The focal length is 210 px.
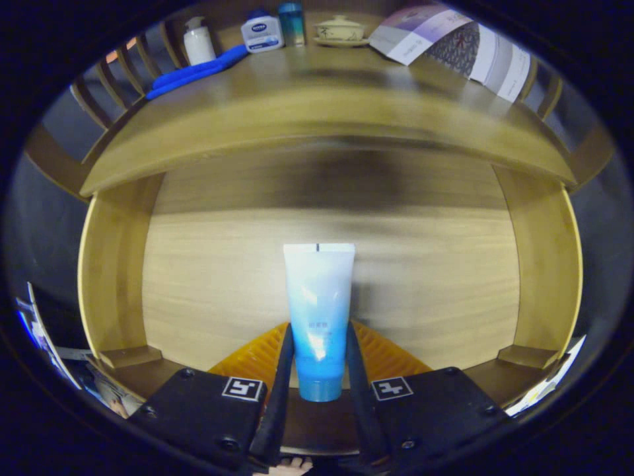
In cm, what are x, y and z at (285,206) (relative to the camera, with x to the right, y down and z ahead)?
(-3.3, -3.8, 22.2)

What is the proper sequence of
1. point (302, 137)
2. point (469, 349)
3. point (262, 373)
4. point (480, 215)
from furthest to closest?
point (480, 215), point (469, 349), point (302, 137), point (262, 373)

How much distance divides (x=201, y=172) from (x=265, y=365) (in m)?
0.271

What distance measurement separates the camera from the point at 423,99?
114mm

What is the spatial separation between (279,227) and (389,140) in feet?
0.482

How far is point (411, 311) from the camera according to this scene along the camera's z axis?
17.7cm

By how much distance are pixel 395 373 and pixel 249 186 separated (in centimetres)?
24.1

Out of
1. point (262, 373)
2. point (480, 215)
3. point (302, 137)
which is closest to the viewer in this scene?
point (262, 373)

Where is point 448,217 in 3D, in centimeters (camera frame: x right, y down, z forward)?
(14.6, -2.7, 20.3)

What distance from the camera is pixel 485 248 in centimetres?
18.7

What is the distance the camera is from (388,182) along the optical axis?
221mm

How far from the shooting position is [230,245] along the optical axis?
0.212 metres

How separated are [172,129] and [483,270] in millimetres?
346

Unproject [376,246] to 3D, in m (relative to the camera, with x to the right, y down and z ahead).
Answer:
(0.058, 0.010, 0.201)

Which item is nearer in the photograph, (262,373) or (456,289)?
(262,373)

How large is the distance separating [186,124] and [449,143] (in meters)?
0.192

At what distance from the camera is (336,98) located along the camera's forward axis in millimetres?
116

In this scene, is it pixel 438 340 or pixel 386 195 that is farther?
pixel 386 195

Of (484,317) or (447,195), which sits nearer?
(484,317)

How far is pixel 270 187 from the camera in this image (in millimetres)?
230

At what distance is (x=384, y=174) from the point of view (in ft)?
0.736

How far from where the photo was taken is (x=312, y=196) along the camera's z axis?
223mm

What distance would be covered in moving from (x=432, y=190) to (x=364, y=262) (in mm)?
127
